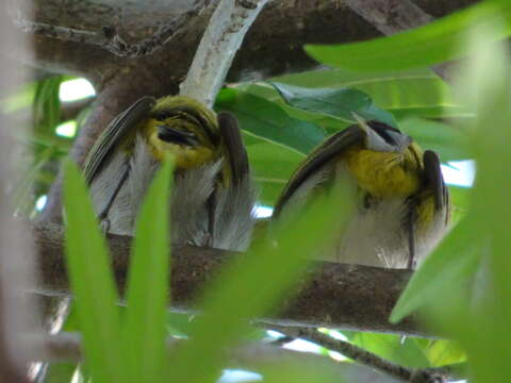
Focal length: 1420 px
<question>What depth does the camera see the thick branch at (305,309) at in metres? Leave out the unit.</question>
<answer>0.424</answer>
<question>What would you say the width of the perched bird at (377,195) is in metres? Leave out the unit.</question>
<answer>0.055</answer>
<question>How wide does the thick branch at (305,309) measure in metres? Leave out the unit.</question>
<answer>0.021</answer>
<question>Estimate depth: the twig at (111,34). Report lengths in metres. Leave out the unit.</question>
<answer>0.520</answer>
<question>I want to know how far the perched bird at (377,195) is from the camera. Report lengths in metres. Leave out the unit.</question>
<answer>0.511</answer>
